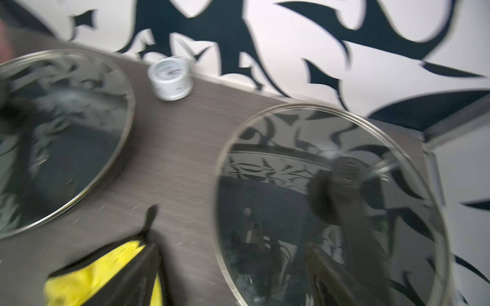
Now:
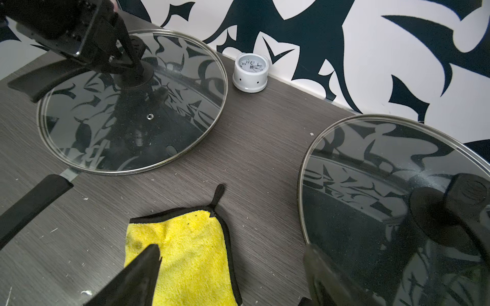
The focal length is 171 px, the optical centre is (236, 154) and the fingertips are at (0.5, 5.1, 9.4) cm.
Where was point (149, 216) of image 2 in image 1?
[72, 264]
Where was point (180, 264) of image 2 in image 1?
out of view
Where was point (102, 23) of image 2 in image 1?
out of view
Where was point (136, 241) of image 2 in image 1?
[58, 296]
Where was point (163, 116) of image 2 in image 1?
[63, 152]
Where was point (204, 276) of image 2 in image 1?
out of view
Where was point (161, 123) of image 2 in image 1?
[61, 160]
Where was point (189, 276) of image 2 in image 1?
out of view
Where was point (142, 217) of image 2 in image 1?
[63, 269]
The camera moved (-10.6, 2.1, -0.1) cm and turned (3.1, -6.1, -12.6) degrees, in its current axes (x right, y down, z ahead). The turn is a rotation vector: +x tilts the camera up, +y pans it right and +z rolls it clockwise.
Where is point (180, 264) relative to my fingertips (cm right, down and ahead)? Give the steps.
Match in image 1: out of view, so can't triangulate
Depth by eye ≈ 23.8 cm
Right of the camera ≈ -7.6 cm
Down from the camera ≈ 14.3 cm
From the fingertips = (right, down, depth) − fingertips = (-7.6, 14.3, 23.8) − (0.5, 5.1, 9.4) = (-8.1, 9.2, 14.4) cm
Between the fingers? no
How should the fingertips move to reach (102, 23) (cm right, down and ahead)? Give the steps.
Match in image 1: out of view, so can't triangulate
Depth by eye ≈ 17.9 cm
Right of the camera ≈ -14.0 cm
Down from the camera ≈ -12.8 cm
From the fingertips = (right, down, depth) − fingertips = (-14.0, -12.8, 17.9) − (0.5, 5.1, 9.4) = (-14.5, -17.9, 8.5) cm
Between the fingers? no
